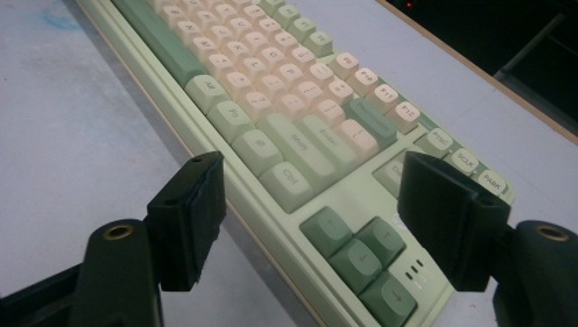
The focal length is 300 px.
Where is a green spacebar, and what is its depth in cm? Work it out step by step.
Position in the image: (175, 56)
Opposite edges: (148, 46), (169, 28)
Size in pixels = √((169 - 148)² + (46 - 28)²) = 28 px
Actual size ≈ 1.7 cm
Depth = focal length × actual size / size in pixels = 300 × 1.7 / 28 = 18.2 cm
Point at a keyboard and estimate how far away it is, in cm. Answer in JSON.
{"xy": [266, 97], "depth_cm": 17.1}
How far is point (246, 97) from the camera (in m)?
0.165
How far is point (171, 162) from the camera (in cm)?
15.9
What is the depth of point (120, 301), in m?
0.049
